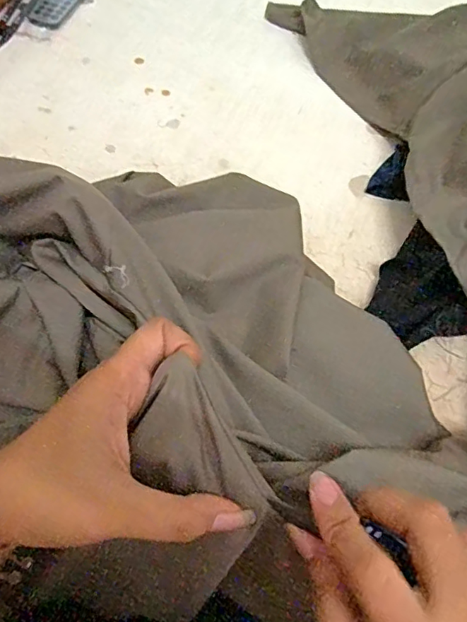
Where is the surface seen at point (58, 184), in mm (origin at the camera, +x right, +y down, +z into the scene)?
(-108, -78, 309)

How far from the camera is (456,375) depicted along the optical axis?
0.417 meters

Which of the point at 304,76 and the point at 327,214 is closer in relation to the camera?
the point at 327,214

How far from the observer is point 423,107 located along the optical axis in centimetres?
48.6

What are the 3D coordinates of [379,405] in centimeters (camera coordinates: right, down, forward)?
(10.4, 6.8, 37.2)

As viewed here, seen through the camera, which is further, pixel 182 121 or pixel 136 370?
pixel 182 121

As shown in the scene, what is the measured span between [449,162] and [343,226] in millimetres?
101

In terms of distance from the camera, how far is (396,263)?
0.427 metres

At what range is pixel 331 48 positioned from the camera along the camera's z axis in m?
0.573

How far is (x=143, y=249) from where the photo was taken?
1.096 ft

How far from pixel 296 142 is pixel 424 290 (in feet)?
0.678

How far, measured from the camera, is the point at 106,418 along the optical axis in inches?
8.55

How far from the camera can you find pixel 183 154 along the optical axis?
0.500 metres

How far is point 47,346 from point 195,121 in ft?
0.986

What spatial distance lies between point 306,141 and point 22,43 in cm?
32.8

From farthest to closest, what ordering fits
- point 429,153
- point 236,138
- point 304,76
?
point 304,76 > point 236,138 > point 429,153

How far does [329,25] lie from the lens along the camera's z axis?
1.884 feet

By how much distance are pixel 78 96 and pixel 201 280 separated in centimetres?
28.2

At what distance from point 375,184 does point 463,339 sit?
170mm

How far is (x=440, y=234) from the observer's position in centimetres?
40.8

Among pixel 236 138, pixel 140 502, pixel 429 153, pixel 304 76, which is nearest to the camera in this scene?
pixel 140 502

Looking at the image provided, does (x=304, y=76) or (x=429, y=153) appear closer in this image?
(x=429, y=153)

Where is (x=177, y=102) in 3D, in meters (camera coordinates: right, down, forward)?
(-0.060, -0.219, 0.535)
